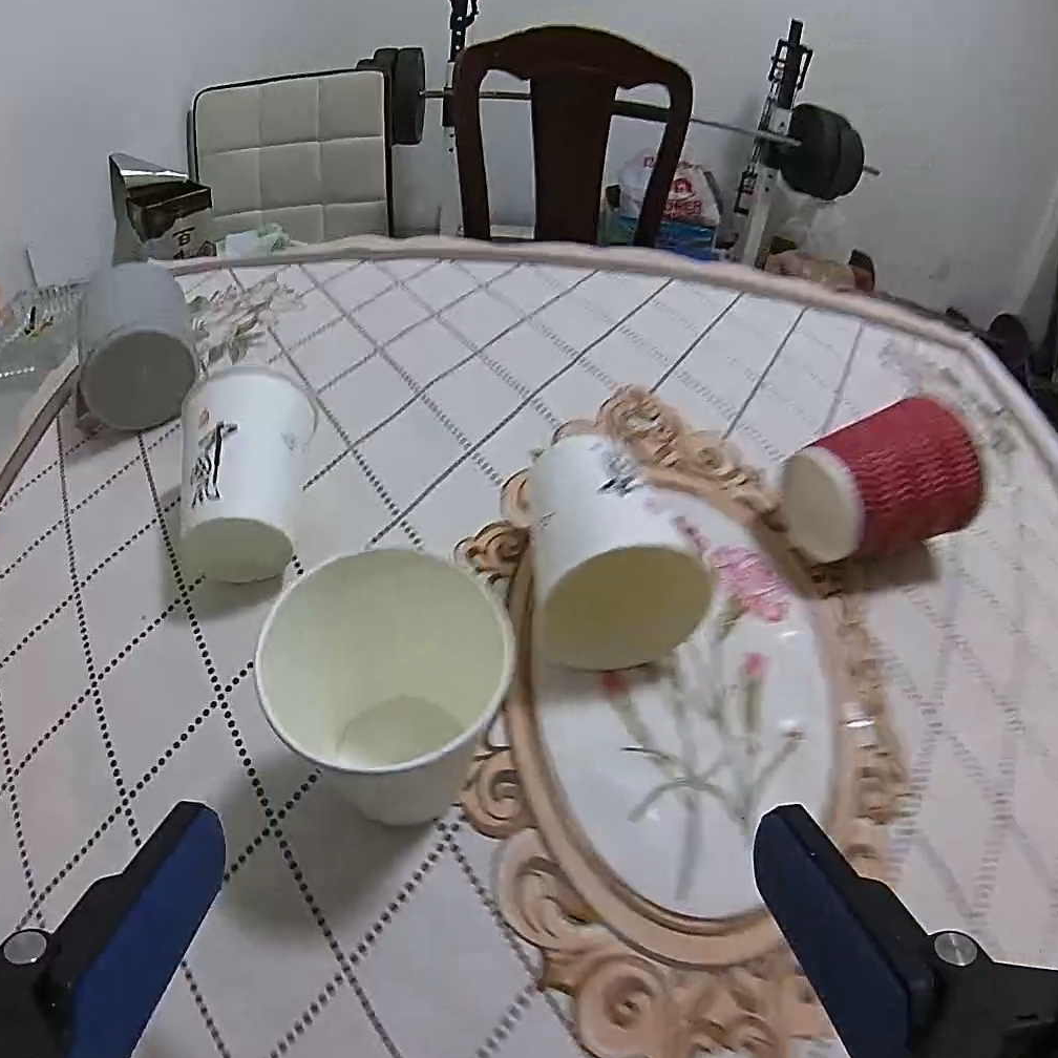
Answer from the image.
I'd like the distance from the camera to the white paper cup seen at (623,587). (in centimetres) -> 24.2 centimetres
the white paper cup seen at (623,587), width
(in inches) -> 2.4 inches
